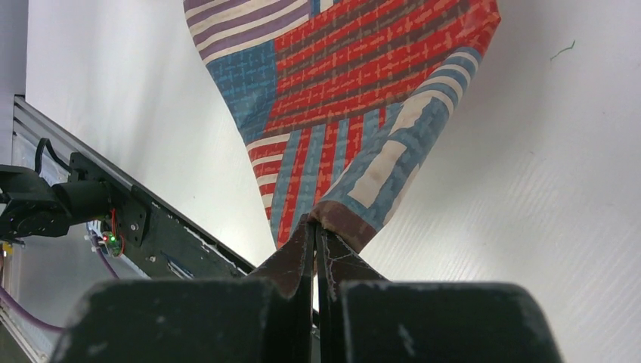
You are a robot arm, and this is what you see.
[request] So how far away from us is pixel [370, 85] in this picture? Answer in mm. Reply in plain English.
[reply] 277 millimetres from the camera.
[request] So how far away from us is pixel [60, 115] in this picture? Answer in mm. Reply in plain English.
[reply] 544 millimetres from the camera.
[request] So how far away from us is pixel [589, 90] in this picture? Answer in mm. Reply in plain English.
[reply] 221 millimetres from the camera.
[request] So how far away from us is pixel [595, 95] in this picture? Answer in mm. Reply in plain English.
[reply] 220 millimetres from the camera.
[request] So how far away from us is pixel [405, 63] in this picture? Answer in mm. Reply in plain English.
[reply] 259 millimetres from the camera.
[request] So how far away from us is pixel [270, 42] in this picture? Answer in mm. Reply in plain English.
[reply] 323 millimetres from the camera.
[request] Can you tell how far pixel [344, 205] is from the camera? Answer in mm. Reply in plain English.
[reply] It's about 133 millimetres away.
